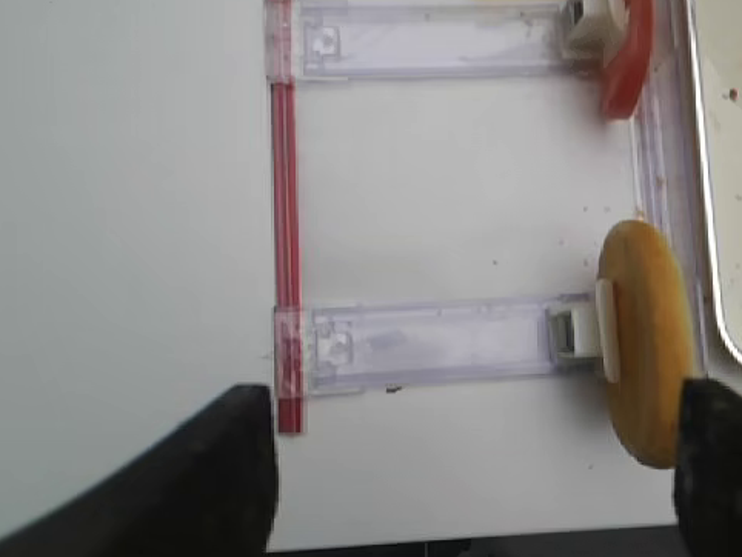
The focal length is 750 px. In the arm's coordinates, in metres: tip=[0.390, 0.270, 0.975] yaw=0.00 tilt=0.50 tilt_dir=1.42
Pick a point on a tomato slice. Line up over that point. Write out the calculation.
Tomato slice: pixel (622, 77)
Going straight down, the gripper lands at: (430, 385)
Gap right in the image ≈ 0.075 m
Gap up in the image ≈ 0.123 m
Image right, in the arm's axes = (cos(yaw), sin(yaw)) = (cos(0.00), sin(0.00)) = (1.000, 0.000)
Image up, in the arm's axes = (-sin(yaw), cos(yaw)) = (0.000, 1.000)
Move = gap right * image right + gap up * image up = 0.075 * (1.000, 0.000) + 0.123 * (0.000, 1.000) = (0.075, 0.123) m
Target = tip + move = (0.390, 0.270) + (0.075, 0.123) = (0.465, 0.393) m
Length of the move = sqrt(0.075^2 + 0.123^2) = 0.144 m
Lined up before the move (within 0.02 m)? 0.144 >= 0.02, so no
